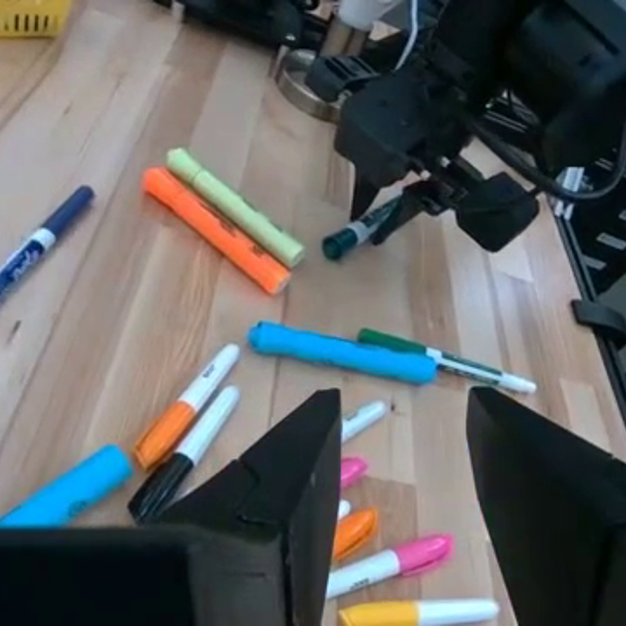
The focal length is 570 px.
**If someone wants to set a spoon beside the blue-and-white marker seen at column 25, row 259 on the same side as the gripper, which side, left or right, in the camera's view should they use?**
right

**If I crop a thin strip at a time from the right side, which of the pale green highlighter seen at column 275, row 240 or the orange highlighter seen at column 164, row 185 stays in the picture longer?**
the orange highlighter

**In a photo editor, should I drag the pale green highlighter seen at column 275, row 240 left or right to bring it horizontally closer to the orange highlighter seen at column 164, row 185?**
left

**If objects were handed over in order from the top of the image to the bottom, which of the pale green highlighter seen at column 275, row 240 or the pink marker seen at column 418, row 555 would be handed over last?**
the pink marker

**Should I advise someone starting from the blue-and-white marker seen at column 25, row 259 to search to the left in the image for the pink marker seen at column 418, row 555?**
no

